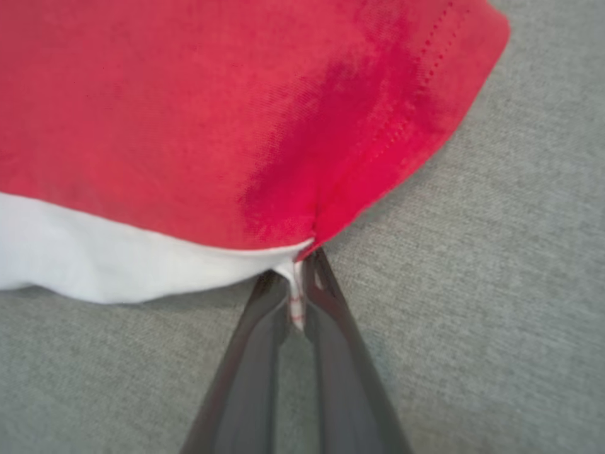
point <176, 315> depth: 9.8 centimeters
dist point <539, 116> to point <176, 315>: 14.1 centimeters
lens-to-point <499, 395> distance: 9.1 centimeters
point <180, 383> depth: 9.5 centimeters
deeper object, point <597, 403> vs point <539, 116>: point <539, 116>
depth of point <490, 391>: 9.1 centimeters
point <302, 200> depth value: 9.6 centimeters
